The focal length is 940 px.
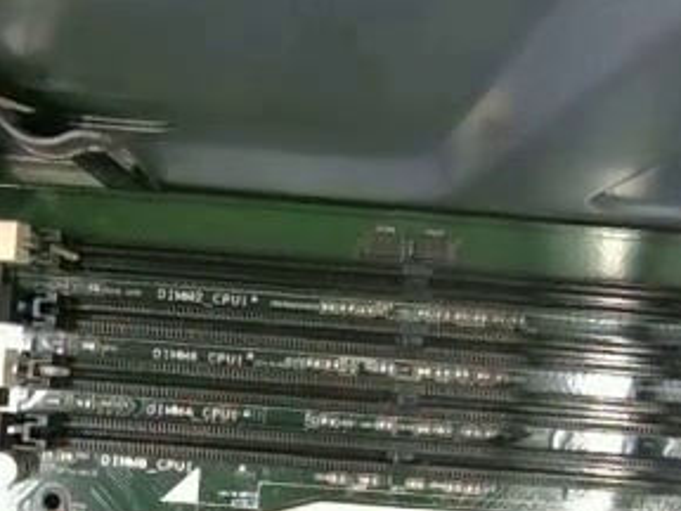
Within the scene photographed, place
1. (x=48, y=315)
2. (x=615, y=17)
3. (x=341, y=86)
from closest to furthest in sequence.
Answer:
1. (x=615, y=17)
2. (x=341, y=86)
3. (x=48, y=315)

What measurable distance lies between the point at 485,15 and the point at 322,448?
0.090m

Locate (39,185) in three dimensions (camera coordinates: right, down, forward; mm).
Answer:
(-55, -13, 167)

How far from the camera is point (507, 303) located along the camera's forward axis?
0.173m

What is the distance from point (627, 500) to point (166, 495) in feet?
0.274

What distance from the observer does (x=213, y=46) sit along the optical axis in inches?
4.49

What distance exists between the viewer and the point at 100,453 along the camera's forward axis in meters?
0.162

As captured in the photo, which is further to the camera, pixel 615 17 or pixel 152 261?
pixel 152 261

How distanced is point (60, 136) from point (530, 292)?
8.7cm

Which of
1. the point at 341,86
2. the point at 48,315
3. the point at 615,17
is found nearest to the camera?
the point at 615,17

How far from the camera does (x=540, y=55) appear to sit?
10.9 cm

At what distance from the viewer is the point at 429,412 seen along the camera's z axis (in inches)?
6.65

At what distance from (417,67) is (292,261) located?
60 mm

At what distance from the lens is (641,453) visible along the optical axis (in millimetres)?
172

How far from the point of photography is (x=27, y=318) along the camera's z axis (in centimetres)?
15.1

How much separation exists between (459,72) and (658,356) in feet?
0.267

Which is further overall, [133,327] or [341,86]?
[133,327]

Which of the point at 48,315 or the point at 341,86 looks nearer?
the point at 341,86

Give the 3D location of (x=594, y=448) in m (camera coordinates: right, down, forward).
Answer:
(0.046, 0.035, 0.171)

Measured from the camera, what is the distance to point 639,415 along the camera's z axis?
0.566 feet

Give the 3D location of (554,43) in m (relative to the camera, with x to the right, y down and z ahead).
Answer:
(0.022, -0.022, 0.105)

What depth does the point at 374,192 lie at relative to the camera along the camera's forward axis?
0.172 metres

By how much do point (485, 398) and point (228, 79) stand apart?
0.077 m
